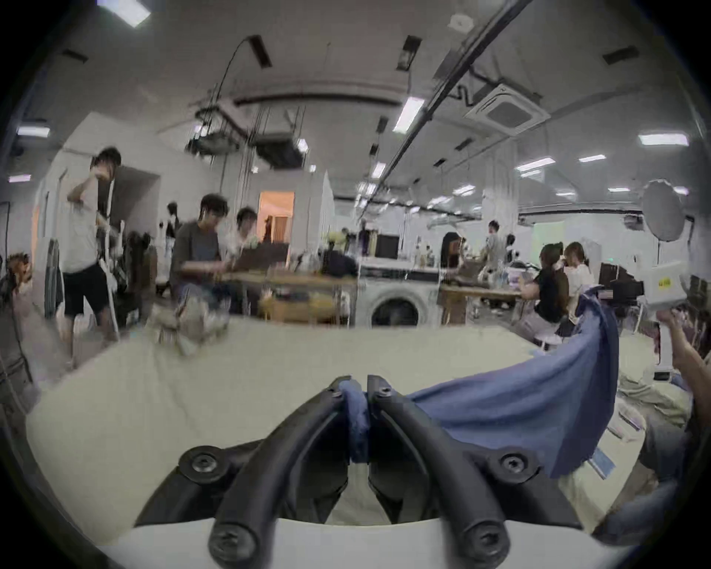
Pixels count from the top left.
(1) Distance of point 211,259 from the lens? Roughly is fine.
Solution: about 5 ft
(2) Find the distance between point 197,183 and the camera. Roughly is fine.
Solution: about 13 ft
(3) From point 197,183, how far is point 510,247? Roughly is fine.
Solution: about 25 ft
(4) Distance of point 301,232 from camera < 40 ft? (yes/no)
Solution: yes
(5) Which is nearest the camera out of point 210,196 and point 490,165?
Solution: point 210,196
